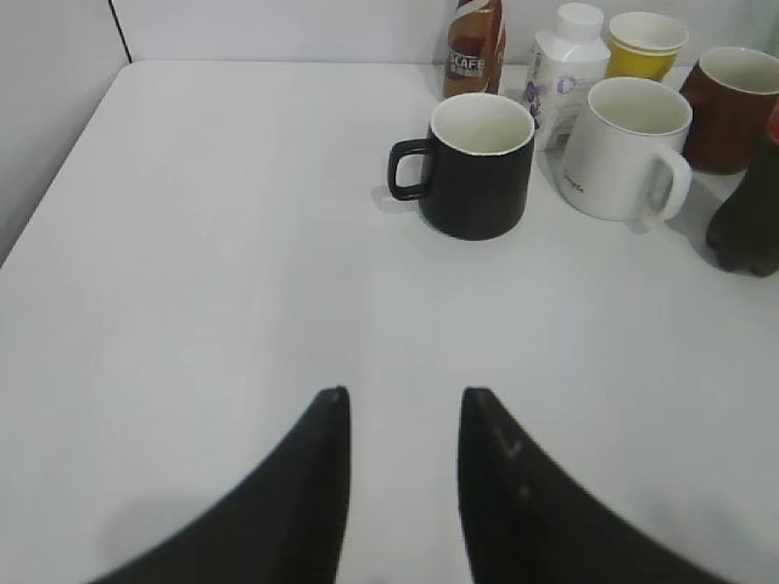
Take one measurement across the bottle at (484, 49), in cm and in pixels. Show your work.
True size ≈ 5.0 cm
Opposite edges: (450, 46), (503, 51)
Size in pixels = √((503 - 450)² + (51 - 46)²) = 53 px
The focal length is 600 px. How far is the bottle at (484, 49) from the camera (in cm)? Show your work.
Depth = focal length × true size / size in pixels = 600 × 5.0 / 53 = 56.6 cm
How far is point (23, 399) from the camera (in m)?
0.382
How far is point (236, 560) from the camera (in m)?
0.064
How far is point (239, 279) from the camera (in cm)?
45.3
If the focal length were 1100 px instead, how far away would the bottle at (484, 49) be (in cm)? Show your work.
Depth = focal length × true size / size in pixels = 1100 × 5.0 / 53 = 103.8 cm
